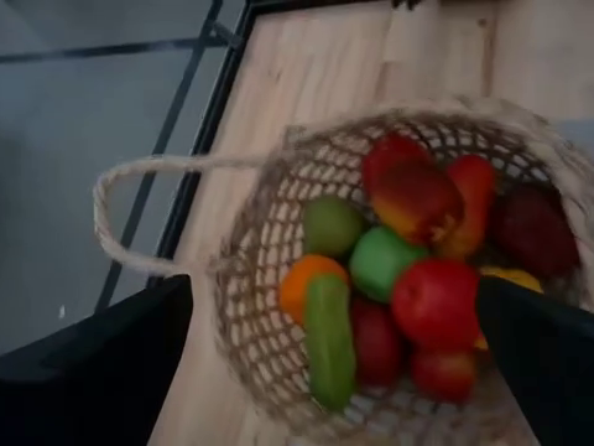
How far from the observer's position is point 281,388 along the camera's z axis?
0.343m

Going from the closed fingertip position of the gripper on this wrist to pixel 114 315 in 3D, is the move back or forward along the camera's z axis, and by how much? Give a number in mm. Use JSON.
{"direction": "back", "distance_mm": 30}

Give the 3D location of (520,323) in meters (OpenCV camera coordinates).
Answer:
(0.050, 0.023, 0.088)

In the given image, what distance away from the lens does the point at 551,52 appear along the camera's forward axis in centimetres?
49.2

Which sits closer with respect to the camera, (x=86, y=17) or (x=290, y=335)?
(x=290, y=335)

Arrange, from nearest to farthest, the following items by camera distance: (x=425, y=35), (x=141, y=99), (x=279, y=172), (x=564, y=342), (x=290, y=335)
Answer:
1. (x=564, y=342)
2. (x=279, y=172)
3. (x=290, y=335)
4. (x=425, y=35)
5. (x=141, y=99)

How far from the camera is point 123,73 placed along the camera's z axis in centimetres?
248.6

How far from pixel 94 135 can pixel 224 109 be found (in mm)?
2020

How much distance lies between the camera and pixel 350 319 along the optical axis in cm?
39.5

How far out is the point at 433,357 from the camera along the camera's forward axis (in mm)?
353

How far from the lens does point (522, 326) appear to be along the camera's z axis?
87 millimetres

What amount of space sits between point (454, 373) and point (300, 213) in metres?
0.227

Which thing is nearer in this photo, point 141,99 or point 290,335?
point 290,335

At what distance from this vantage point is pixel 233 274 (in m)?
0.342

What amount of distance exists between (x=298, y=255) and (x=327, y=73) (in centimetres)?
30.8

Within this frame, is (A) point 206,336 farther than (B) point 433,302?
Yes

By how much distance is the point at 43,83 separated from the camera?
9.040ft

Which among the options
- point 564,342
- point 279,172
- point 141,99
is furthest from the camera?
point 141,99

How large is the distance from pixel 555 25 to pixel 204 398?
0.649 m

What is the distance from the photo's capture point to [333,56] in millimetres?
625

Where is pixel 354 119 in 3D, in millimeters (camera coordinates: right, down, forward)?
(44, -78, 303)

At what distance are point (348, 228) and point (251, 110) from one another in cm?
31.5

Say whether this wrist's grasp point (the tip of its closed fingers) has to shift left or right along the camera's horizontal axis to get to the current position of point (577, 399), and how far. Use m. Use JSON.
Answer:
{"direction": "right", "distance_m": 0.040}

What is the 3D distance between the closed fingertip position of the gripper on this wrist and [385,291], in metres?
0.296

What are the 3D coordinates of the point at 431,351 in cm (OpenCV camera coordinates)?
(11.9, 11.3, 35.0)

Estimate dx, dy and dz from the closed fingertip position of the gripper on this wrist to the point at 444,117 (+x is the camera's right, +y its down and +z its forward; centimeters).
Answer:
(9.7, -9.9, 18.6)

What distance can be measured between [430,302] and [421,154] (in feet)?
0.479
